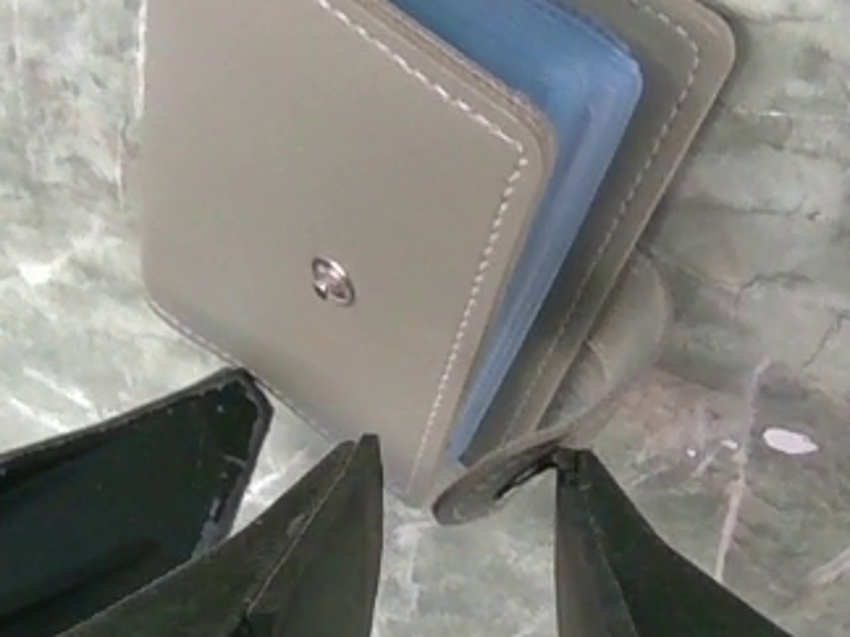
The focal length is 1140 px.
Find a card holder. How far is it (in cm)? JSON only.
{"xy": [434, 82], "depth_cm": 12.8}
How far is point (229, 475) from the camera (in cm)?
20.6
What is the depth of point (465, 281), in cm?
14.5
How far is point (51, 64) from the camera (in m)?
0.211
